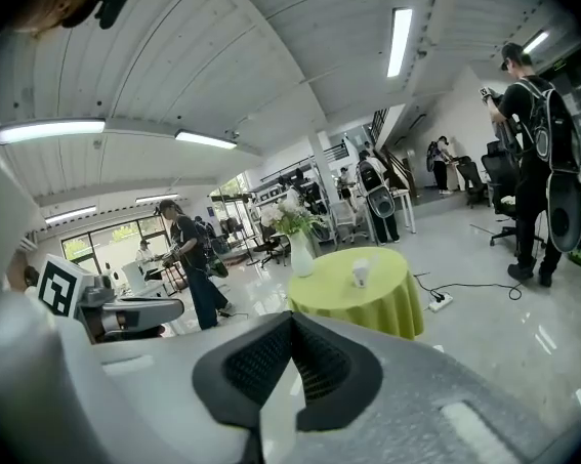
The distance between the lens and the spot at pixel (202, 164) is 3.36 m.
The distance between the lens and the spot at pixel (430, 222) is 2.31 m.
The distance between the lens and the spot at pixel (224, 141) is 2.32 m.
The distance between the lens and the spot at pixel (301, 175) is 3.11 m.
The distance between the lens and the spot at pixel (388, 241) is 2.30 m.
